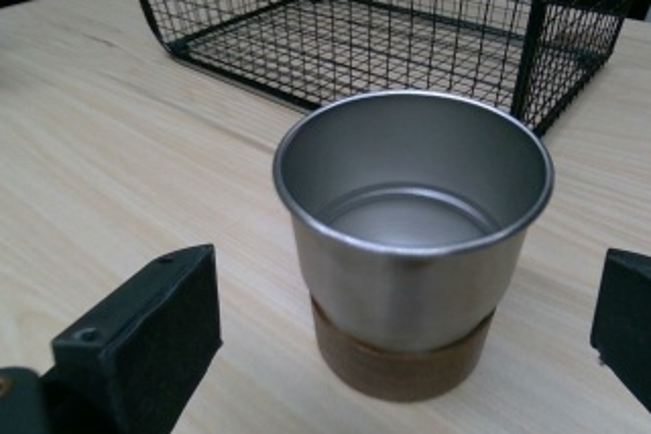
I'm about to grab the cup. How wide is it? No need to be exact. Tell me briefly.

7 cm wide.

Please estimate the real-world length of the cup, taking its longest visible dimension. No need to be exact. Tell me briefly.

Somewhere around 10 cm.

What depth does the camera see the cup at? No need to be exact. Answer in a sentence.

That's 18 cm.

